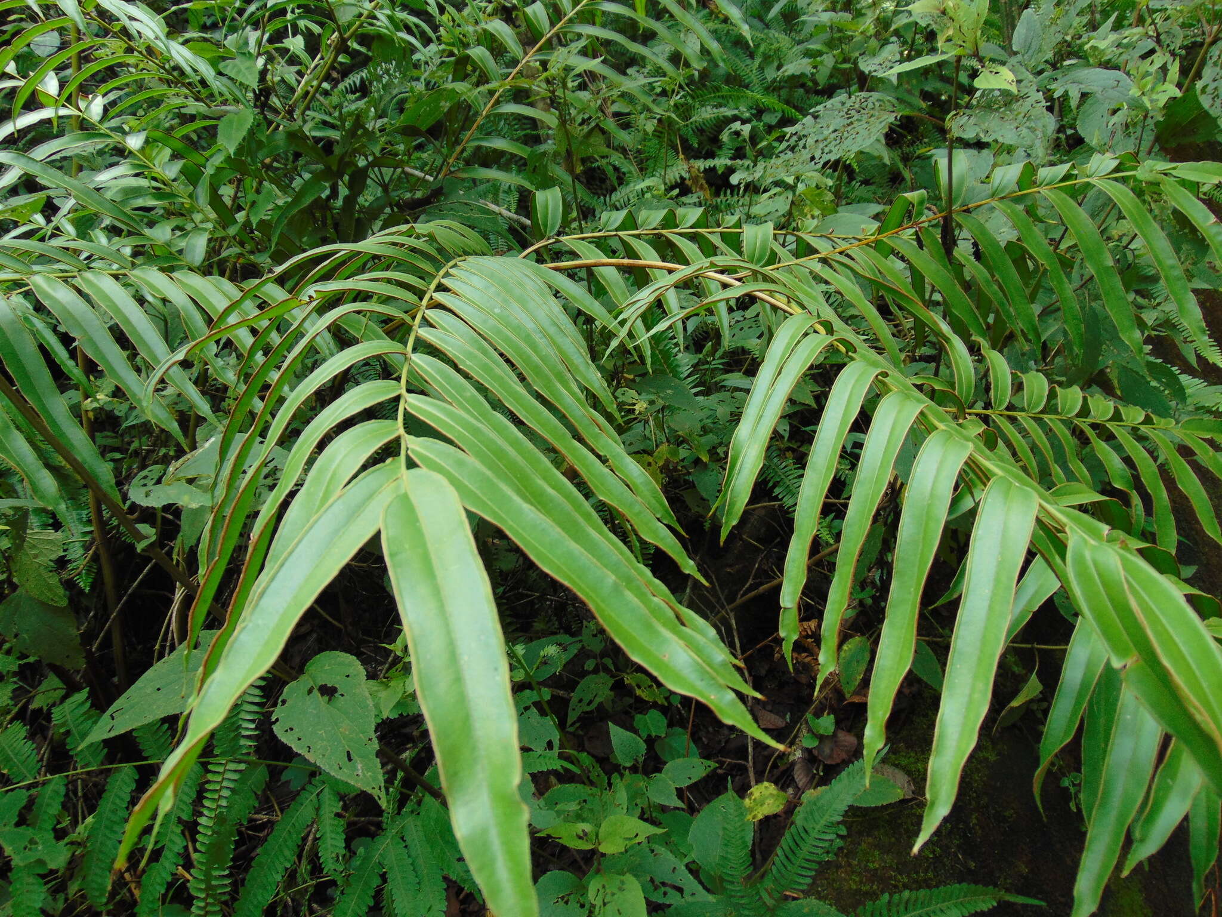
the small fern frond at [812, 834] measured width ... 0.030 m
the insect-eaten leaf at [333, 720] width across ... 0.055 m
range the small fern frond at [812, 834] to the insect-eaten leaf at [333, 720] ... 0.285 m
